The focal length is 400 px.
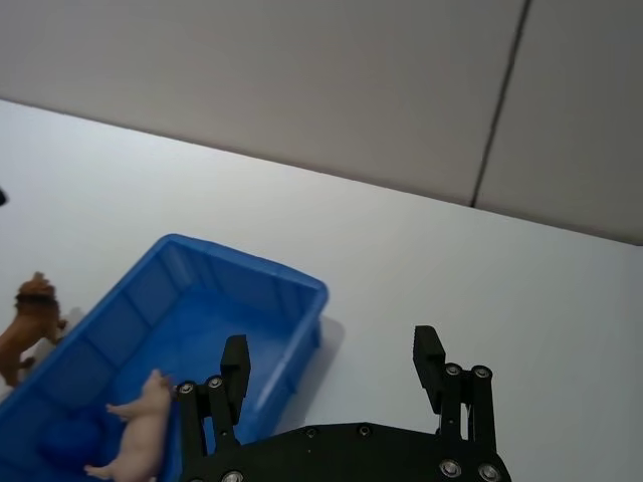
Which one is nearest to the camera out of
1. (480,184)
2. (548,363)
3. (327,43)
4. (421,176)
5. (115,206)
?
(548,363)

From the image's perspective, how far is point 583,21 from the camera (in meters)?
0.317

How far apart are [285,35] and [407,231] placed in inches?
10.32

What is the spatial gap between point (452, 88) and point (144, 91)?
1.520 ft

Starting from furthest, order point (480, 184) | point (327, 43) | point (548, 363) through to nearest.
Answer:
1. point (480, 184)
2. point (327, 43)
3. point (548, 363)

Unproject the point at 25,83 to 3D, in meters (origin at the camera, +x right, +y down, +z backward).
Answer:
(-0.552, -0.297, -0.738)

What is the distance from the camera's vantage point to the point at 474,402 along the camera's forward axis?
13.8cm

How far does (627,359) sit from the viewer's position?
13.42 inches

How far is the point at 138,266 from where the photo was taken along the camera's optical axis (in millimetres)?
362

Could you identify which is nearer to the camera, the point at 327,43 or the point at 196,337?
the point at 196,337

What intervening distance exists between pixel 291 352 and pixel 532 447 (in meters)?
0.199

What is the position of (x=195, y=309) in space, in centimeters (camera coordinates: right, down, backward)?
(-12.7, 7.0, -40.5)

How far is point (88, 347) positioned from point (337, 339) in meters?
0.214

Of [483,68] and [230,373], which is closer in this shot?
[230,373]

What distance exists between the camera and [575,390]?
327 millimetres

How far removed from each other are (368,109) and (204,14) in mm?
228

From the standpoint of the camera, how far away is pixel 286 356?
0.292 metres

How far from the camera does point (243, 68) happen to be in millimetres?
500

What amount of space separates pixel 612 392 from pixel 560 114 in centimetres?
25.0

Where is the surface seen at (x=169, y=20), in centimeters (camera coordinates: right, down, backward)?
(-19.1, -28.1, -49.8)

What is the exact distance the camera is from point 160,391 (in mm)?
325

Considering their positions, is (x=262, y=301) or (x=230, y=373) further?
(x=262, y=301)

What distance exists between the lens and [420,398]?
33.3cm
